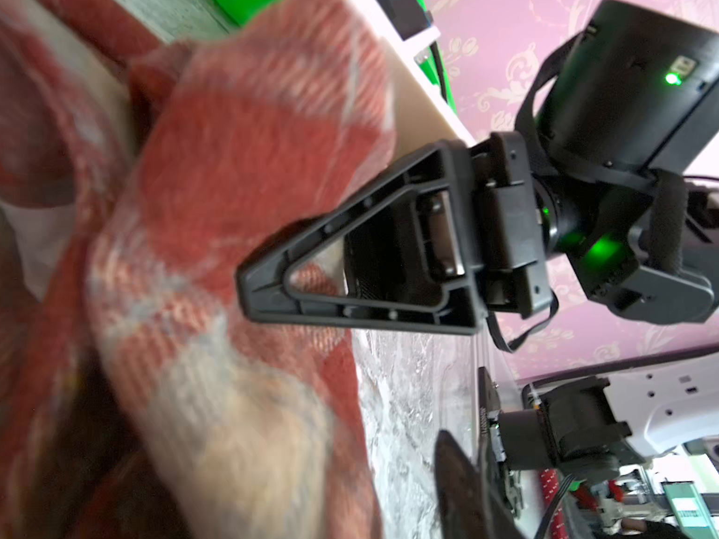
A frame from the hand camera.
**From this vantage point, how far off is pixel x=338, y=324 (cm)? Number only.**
9.7

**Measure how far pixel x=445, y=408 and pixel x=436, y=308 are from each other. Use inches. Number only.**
9.6

